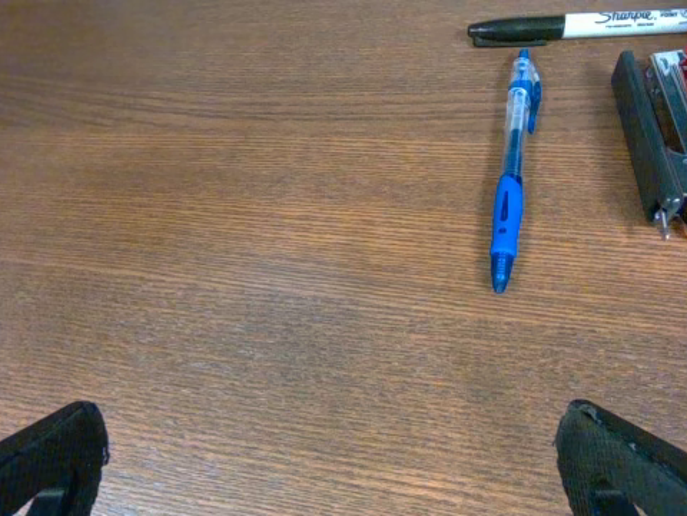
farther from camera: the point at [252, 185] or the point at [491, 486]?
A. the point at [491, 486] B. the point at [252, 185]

B

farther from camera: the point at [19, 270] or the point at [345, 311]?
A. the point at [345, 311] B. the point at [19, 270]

B

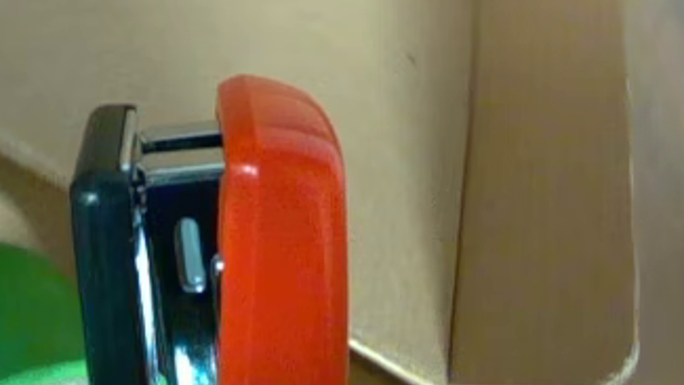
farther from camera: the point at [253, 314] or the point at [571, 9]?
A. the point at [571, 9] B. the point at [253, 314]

A

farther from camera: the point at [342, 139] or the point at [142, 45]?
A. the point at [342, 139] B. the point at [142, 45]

A

